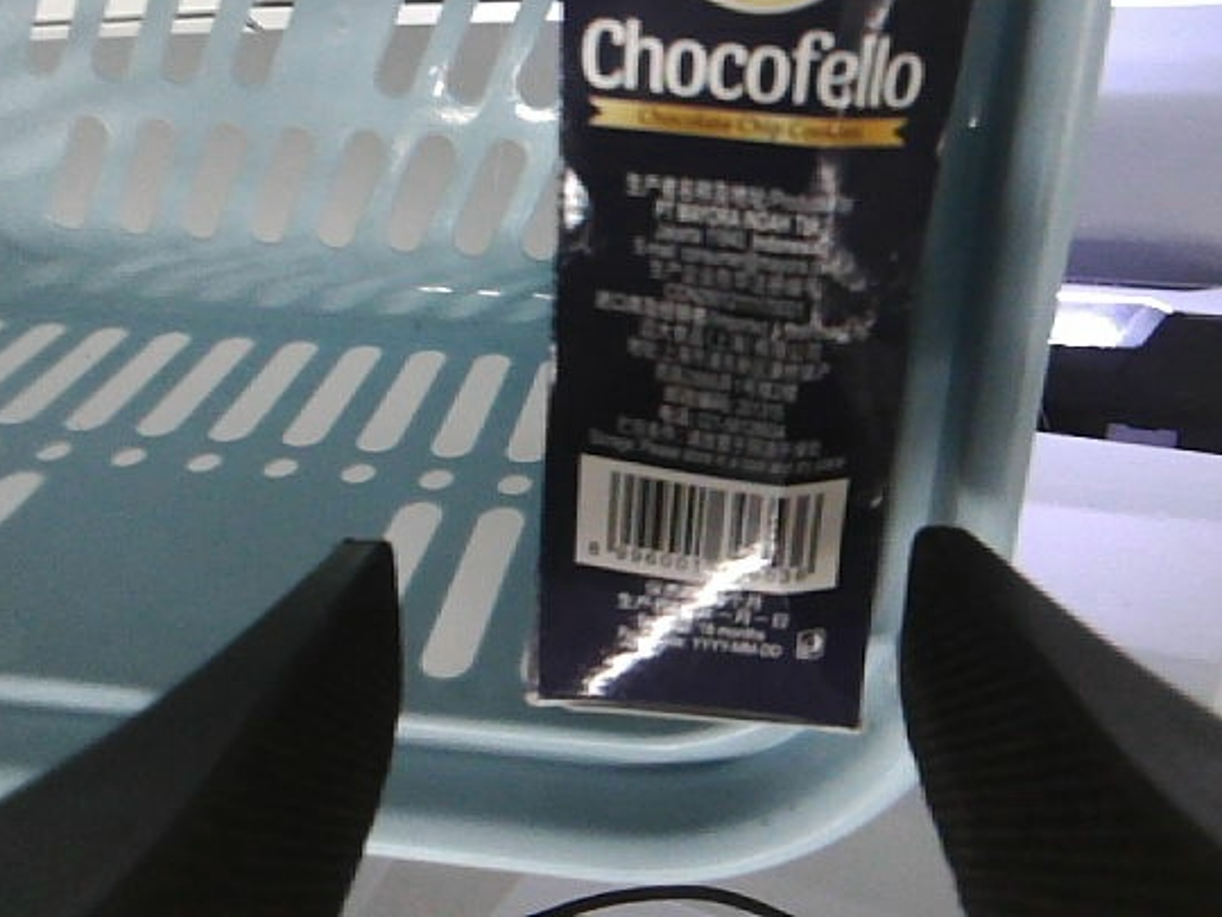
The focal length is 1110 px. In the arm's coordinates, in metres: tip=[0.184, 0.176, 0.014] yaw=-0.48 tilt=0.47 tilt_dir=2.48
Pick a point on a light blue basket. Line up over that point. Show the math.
Light blue basket: pixel (241, 118)
Where the gripper would land: (715, 545)
Error right in the picture ≈ -0.194 m
Error up in the picture ≈ 0.030 m
Picture right, in the arm's axes = (cos(yaw), sin(yaw)) = (cos(-0.48), sin(-0.48)) = (0.887, -0.462)
Picture up, in the arm's axes = (-sin(yaw), cos(yaw)) = (0.462, 0.887)
Move = error right · picture right + error up · picture up = -0.194 · (0.887, -0.462) + 0.030 · (0.462, 0.887) = (-0.158, 0.116) m
Goal = tip + move = (0.184, 0.176) + (-0.158, 0.116) = (0.026, 0.292) m
Distance to move = √((-0.158)² + 0.116²) = 0.196 m
Lined up before moving (within 0.02 m)? 0.196 ≥ 0.02, so no
